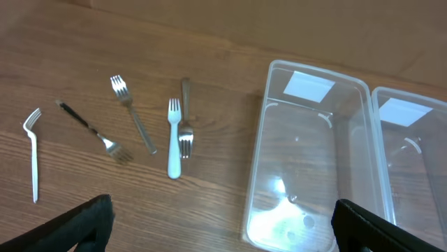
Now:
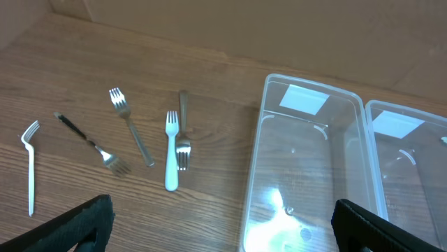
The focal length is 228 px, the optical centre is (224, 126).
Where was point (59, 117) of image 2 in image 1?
[61, 105]
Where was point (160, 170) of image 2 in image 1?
[163, 158]
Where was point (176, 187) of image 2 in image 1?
[179, 175]
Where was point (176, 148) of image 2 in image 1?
[178, 135]
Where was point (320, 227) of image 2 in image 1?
[323, 215]
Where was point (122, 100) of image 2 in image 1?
[124, 88]
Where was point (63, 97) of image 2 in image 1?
[64, 85]
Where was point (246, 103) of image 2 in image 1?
[249, 91]
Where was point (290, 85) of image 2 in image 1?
[294, 72]
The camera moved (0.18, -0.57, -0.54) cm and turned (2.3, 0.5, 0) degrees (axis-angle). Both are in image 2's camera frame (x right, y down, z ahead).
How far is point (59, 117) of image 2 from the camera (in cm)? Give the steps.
Match in image 1: (61, 105)
Lens distortion: small
Without the rotation = (61, 105) rotated by (-2.3, -0.5, 0) degrees = (58, 114)
Shift in y = 114 - 117 = -3 px, too small to triangulate
Depth by eye ≈ 43.0 cm
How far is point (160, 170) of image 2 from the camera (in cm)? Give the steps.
Match in image 1: (163, 158)
Lens distortion: small
Without the rotation = (163, 158) rotated by (-2.3, -0.5, 0) degrees = (160, 167)
Shift in y = 167 - 170 = -3 px, too small to triangulate
Depth by eye ≈ 40.2 cm
